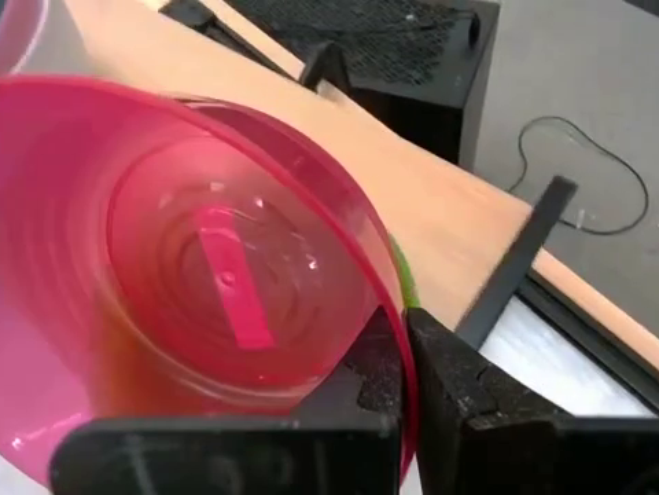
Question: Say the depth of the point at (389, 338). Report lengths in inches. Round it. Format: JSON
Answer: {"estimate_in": 3}

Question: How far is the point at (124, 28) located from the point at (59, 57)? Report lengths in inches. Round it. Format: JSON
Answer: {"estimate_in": 4}

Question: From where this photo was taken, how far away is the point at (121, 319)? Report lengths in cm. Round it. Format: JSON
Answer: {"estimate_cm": 16}

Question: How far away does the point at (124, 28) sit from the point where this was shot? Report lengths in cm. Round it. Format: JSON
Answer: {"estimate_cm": 34}

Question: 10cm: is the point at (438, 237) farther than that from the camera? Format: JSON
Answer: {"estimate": true}

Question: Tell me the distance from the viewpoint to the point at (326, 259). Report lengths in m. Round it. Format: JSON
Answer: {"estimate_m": 0.13}

